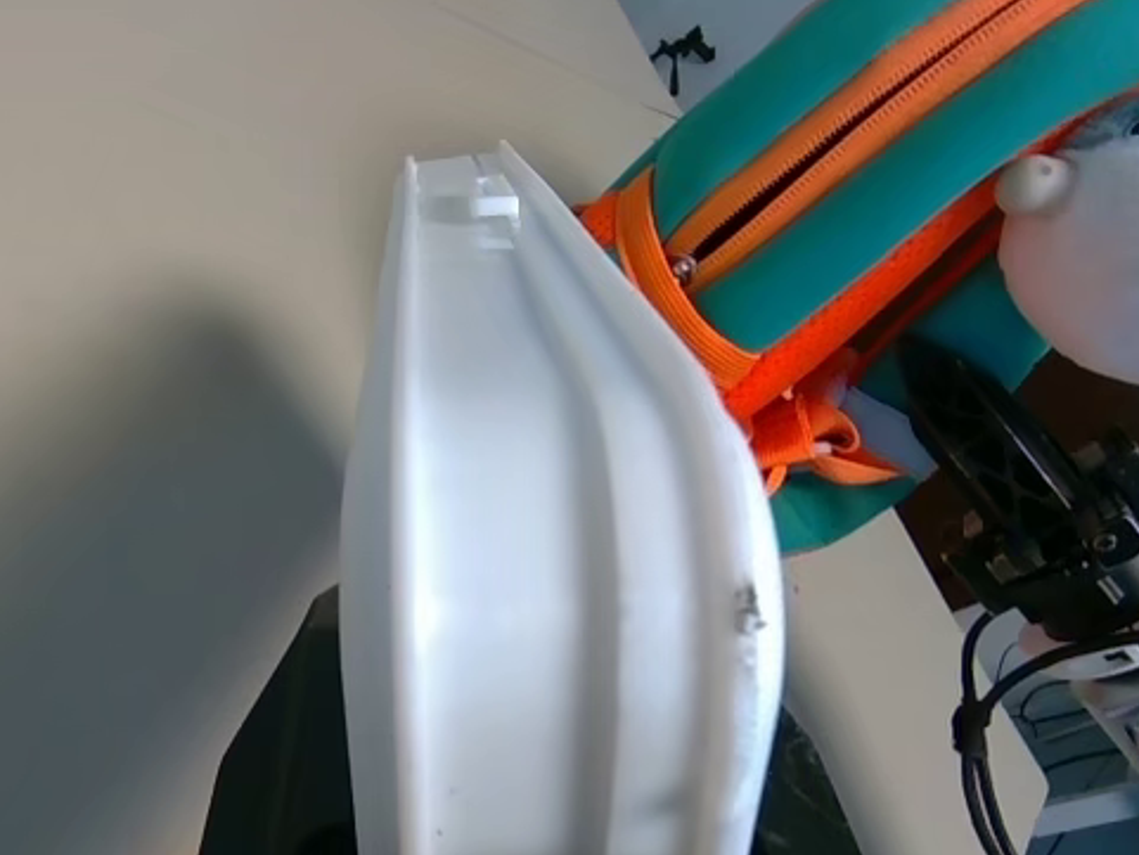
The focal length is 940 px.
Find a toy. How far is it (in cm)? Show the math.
Position in the image: (1097, 211)
Edges: (1092, 117), (1092, 370)
Size in pixels = 370 - 117 = 253 px
Real size ≈ 7.0 cm
Distance = focal length · real size / size in pixels = 940 · 7.0 / 253 = 26.0 cm
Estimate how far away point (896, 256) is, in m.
0.280
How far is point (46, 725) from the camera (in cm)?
20.8
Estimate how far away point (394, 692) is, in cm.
7.1
